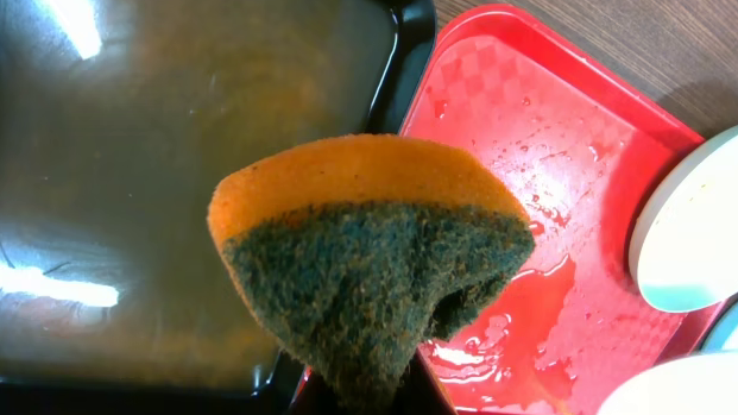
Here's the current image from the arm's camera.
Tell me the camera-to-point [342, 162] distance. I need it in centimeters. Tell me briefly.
The camera is 7.2 cm from point [342, 162].
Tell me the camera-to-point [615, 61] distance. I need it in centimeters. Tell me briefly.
The camera is 26.2 cm from point [615, 61].
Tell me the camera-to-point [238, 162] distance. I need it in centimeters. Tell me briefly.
The camera is 20.6 cm from point [238, 162].
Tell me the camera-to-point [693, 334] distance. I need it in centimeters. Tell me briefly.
The camera is 39.9 cm from point [693, 334].
